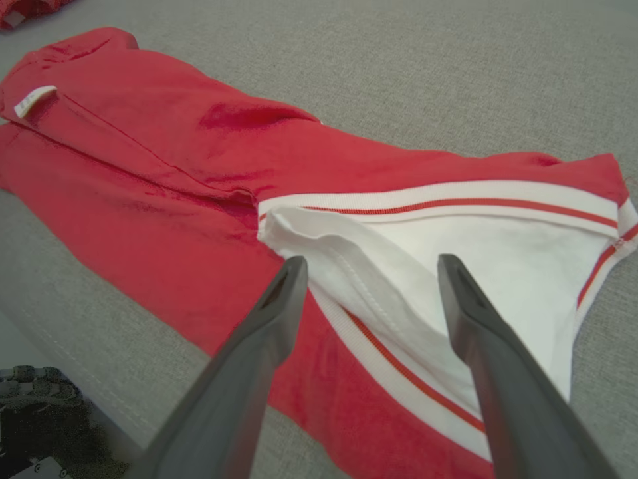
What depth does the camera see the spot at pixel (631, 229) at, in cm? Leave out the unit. 13.1
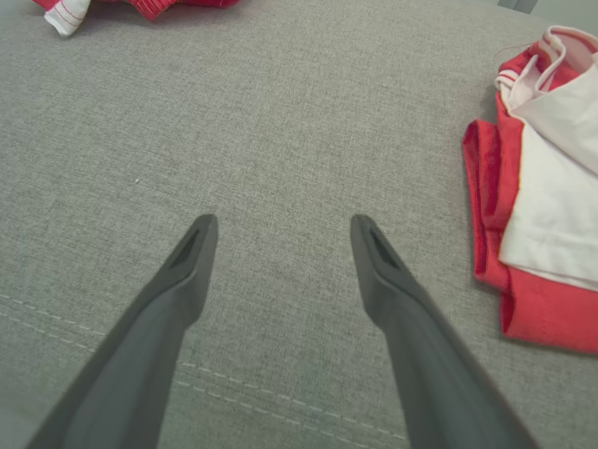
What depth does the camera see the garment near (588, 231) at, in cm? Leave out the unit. 14.7
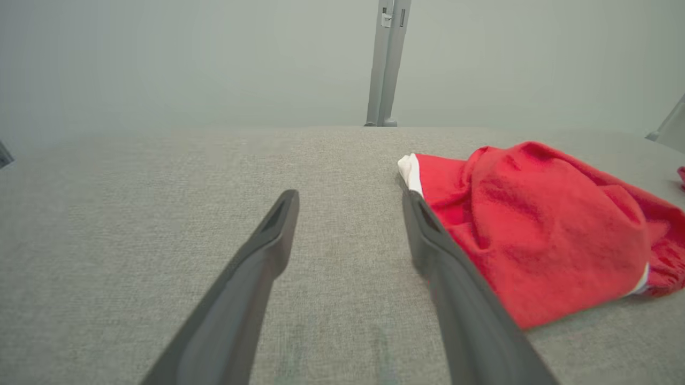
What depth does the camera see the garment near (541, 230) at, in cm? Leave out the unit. 15.3
